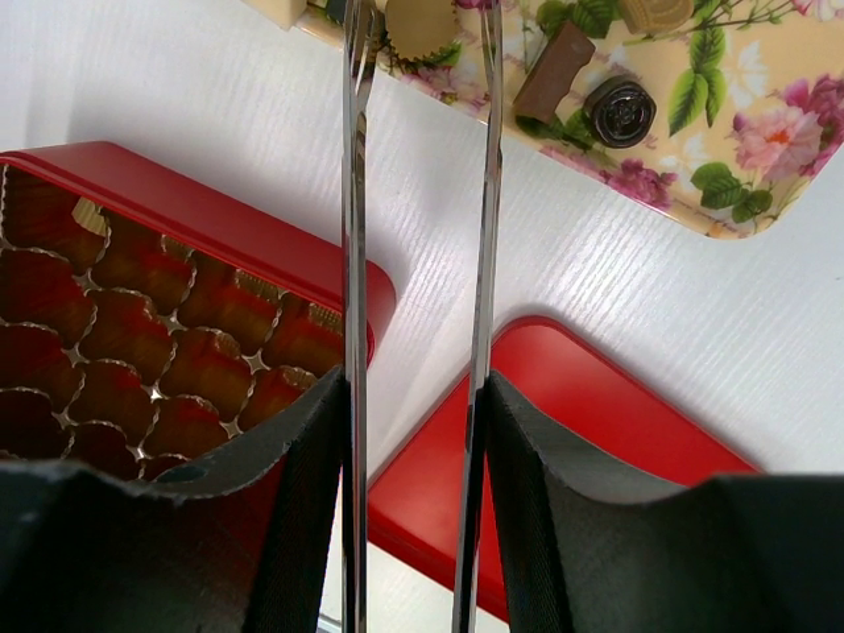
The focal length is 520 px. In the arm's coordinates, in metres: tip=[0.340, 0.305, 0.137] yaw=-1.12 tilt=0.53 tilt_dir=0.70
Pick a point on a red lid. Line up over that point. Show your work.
Red lid: pixel (563, 376)
Going straight down, the gripper lands at: (451, 268)
Gap right in the image: about 0.061 m
Gap up in the image: about -0.054 m
Image right, in the arm's axes = (cos(yaw), sin(yaw)) = (cos(-1.12), sin(-1.12)) = (0.436, -0.900)
Image up, in the arm's axes = (-sin(yaw), cos(yaw)) = (0.900, 0.436)
Move = gap right * image right + gap up * image up = 0.061 * (0.436, -0.900) + (-0.054) * (0.900, 0.436) = (-0.022, -0.078) m
Target = tip + move = (0.340, 0.305) + (-0.022, -0.078) = (0.318, 0.227) m
Distance to move = sqrt((-0.022)^2 + (-0.078)^2) = 0.081 m
Lined up already (within 0.02 m)? 0.081 >= 0.02, so no
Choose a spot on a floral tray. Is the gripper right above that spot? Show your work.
Floral tray: pixel (745, 82)
Going straight down, the gripper lands at: (451, 268)
Gap right in the image: about 0.118 m
Gap up in the image: about 0.086 m
Image right, in the arm's axes = (cos(yaw), sin(yaw)) = (cos(-1.12), sin(-1.12)) = (0.436, -0.900)
Image up, in the arm's axes = (-sin(yaw), cos(yaw)) = (0.900, 0.436)
Move = gap right * image right + gap up * image up = 0.118 * (0.436, -0.900) + 0.086 * (0.900, 0.436) = (0.129, -0.069) m
Target = tip + move = (0.340, 0.305) + (0.129, -0.069) = (0.469, 0.236) m
Distance to move = sqrt(0.129^2 + (-0.069)^2) = 0.146 m
Lined up (within 0.02 m)? 0.146 >= 0.02, so no
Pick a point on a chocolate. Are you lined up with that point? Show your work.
Chocolate: pixel (570, 52)
Going straight down, the gripper lands at: (451, 268)
Gap right in the image: about 0.046 m
Gap up in the image: about 0.095 m
Image right, in the arm's axes = (cos(yaw), sin(yaw)) = (cos(-1.12), sin(-1.12)) = (0.436, -0.900)
Image up, in the arm's axes = (-sin(yaw), cos(yaw)) = (0.900, 0.436)
Move = gap right * image right + gap up * image up = 0.046 * (0.436, -0.900) + 0.095 * (0.900, 0.436) = (0.106, 0.000) m
Target = tip + move = (0.340, 0.305) + (0.106, 0.000) = (0.446, 0.305) m
Distance to move = sqrt(0.106^2 + 0.000^2) = 0.106 m
Lined up (within 0.02 m)? 0.106 >= 0.02, so no
